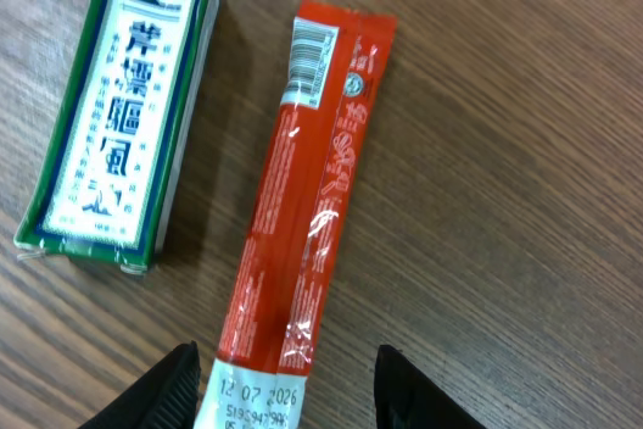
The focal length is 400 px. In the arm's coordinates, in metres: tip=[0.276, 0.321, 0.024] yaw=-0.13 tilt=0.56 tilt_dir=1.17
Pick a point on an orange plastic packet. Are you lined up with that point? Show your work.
Orange plastic packet: at (342, 38)
Where the gripper would land: (272, 342)
Offset right in the image ≈ 0.022 m
Offset up in the image ≈ 0.099 m
Image right, in the arm's axes = (cos(yaw), sin(yaw)) = (cos(-0.13), sin(-0.13)) = (0.992, -0.130)
Image up, in the arm's axes = (-sin(yaw), cos(yaw)) = (0.130, 0.992)
Move = offset right * image right + offset up * image up = 0.022 * (0.992, -0.130) + 0.099 * (0.130, 0.992) = (0.035, 0.095) m
New position = tip + move = (0.276, 0.321) + (0.035, 0.095) = (0.311, 0.416) m
Distance to move = sqrt(0.035^2 + 0.095^2) = 0.101 m
Lined up (within 0.02 m)? 0.101 >= 0.02, so no
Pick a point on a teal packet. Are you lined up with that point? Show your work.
Teal packet: at (99, 209)
Where the gripper would land: (272, 342)
Offset right in the image ≈ -0.047 m
Offset up in the image ≈ 0.037 m
Image right, in the arm's axes = (cos(yaw), sin(yaw)) = (cos(-0.13), sin(-0.13)) = (0.992, -0.130)
Image up, in the arm's axes = (-sin(yaw), cos(yaw)) = (0.130, 0.992)
Move = offset right * image right + offset up * image up = -0.047 * (0.992, -0.130) + 0.037 * (0.130, 0.992) = (-0.042, 0.043) m
New position = tip + move = (0.276, 0.321) + (-0.042, 0.043) = (0.234, 0.364) m
Distance to move = sqrt((-0.042)^2 + 0.043^2) = 0.060 m
Lined up (within 0.02 m)? 0.060 >= 0.02, so no
